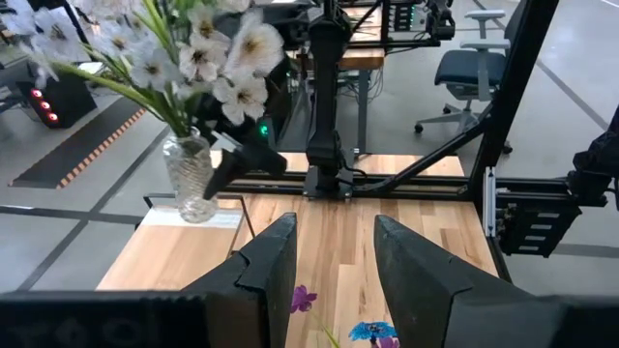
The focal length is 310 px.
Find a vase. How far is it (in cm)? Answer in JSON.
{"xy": [186, 150], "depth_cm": 37.3}
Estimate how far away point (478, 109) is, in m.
2.429
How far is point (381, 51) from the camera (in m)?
1.641
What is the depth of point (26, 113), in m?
3.236
